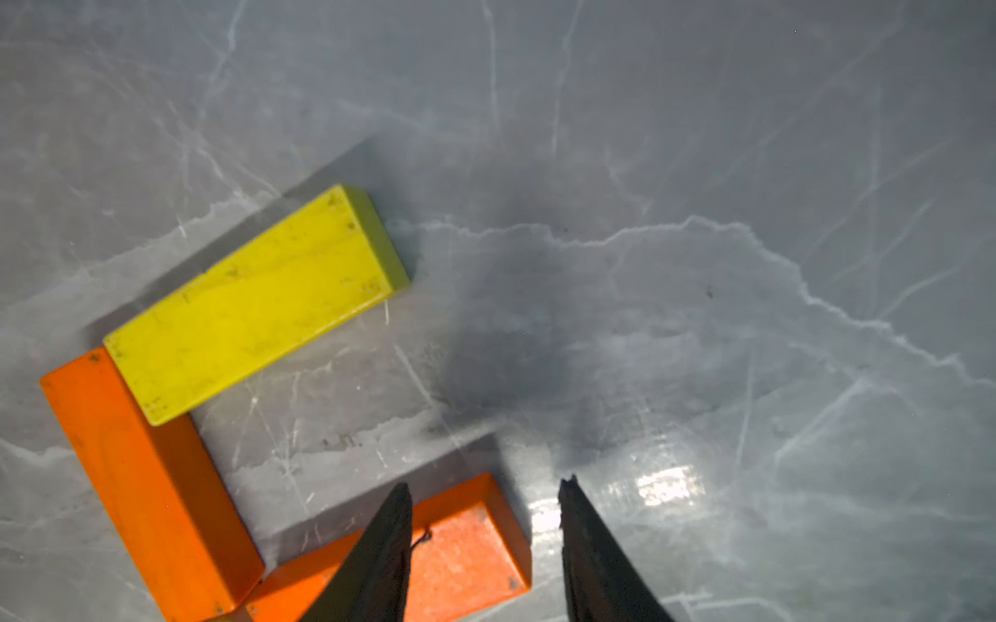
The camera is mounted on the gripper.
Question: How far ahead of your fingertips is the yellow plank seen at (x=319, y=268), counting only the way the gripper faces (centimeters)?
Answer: roughly 2.4cm

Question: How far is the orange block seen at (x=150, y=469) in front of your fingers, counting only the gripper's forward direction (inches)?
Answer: roughly 0.5in

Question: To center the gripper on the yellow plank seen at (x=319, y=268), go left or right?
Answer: left

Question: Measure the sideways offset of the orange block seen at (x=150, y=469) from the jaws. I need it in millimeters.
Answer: left: 108mm

